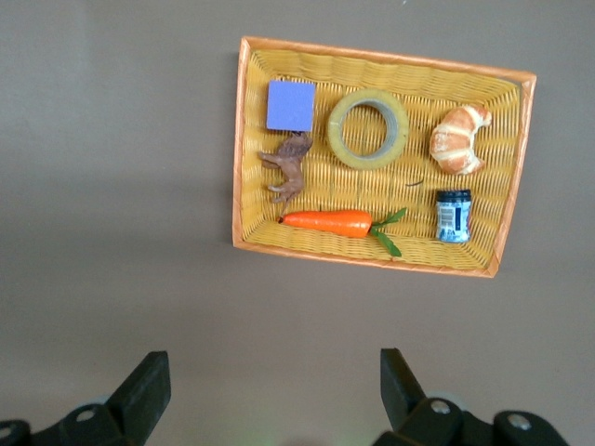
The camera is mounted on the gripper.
Q: If the tape were shoved sideways into the brown toy animal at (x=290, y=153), which side of the tape would take the hit, left or right, as the camera sees it?
A: left
Q: If the arm must stay on the far side of the brown toy animal from the tape, which side of the brown toy animal should it be on, left or right?
A: left
